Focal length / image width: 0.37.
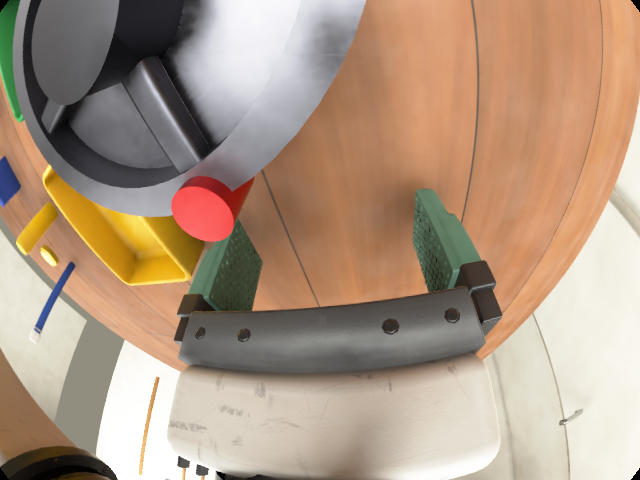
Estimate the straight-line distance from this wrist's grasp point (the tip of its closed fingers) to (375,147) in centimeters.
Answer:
5.1

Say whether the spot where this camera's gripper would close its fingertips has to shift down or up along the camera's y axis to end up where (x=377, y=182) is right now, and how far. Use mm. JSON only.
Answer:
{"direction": "up", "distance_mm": 26}

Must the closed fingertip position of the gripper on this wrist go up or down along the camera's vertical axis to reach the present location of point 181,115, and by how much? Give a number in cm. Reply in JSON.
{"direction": "up", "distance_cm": 2.5}

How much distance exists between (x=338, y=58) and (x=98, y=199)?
85 millimetres

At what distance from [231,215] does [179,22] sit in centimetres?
5.4

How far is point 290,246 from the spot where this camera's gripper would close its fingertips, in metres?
0.044

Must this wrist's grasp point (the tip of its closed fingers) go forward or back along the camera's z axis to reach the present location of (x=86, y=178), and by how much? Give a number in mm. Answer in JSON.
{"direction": "back", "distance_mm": 82}

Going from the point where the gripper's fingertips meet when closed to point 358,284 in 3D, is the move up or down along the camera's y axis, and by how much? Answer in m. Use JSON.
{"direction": "down", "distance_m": 0.043}

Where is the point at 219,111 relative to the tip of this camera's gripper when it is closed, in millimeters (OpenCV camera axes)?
(-31, -28, -79)

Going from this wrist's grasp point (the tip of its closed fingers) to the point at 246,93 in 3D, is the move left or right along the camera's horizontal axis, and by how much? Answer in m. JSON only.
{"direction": "left", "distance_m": 0.023}

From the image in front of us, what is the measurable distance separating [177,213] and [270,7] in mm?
56

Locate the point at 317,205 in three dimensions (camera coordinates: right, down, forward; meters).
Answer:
(-0.001, -0.020, 0.139)

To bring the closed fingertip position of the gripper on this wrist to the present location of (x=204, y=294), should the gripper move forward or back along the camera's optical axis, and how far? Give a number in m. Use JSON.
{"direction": "back", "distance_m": 0.040}

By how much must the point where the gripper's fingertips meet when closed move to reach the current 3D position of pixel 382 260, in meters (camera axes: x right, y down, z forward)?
(0.042, 0.021, 0.042)

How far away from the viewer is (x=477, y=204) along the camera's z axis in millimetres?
133

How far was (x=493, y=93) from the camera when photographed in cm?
8.2

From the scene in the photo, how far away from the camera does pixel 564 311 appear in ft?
2.589

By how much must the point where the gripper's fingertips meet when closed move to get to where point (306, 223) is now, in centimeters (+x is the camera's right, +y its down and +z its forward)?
(-1.4, -0.5, 1.8)

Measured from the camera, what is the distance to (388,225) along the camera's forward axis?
0.488 ft

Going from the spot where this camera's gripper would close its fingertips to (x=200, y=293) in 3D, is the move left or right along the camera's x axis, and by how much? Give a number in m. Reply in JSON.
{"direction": "left", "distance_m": 0.056}
